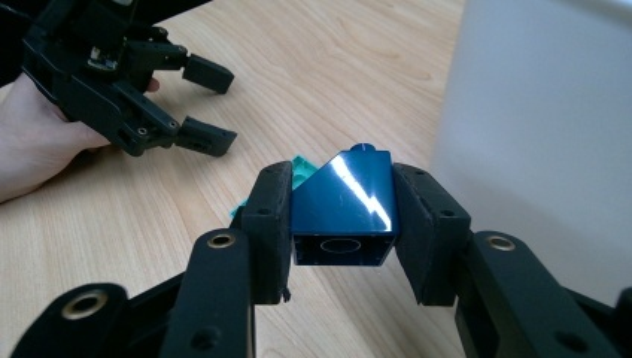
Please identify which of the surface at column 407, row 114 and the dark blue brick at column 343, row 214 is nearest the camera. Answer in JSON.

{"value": "dark blue brick at column 343, row 214"}

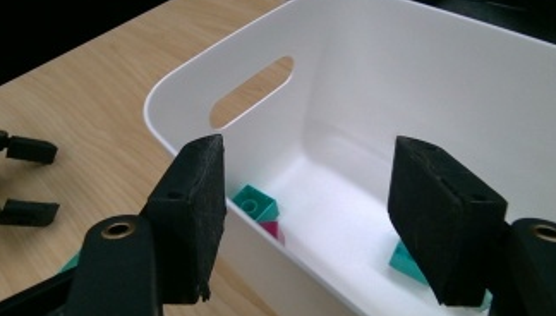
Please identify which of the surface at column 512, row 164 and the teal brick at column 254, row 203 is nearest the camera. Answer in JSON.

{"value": "surface at column 512, row 164"}

